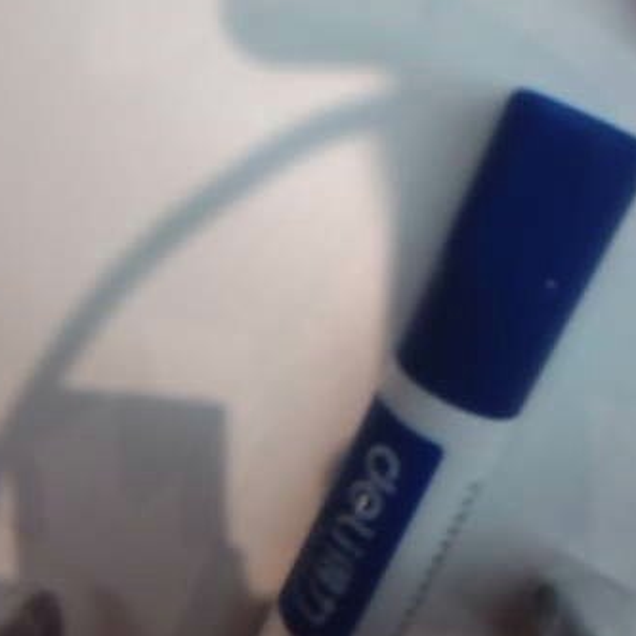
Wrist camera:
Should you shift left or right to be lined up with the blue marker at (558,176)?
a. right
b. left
a. right
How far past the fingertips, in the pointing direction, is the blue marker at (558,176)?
11 mm.
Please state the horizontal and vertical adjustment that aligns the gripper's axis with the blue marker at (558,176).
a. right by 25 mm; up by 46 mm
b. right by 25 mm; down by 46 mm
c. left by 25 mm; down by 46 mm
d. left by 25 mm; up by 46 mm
a. right by 25 mm; up by 46 mm
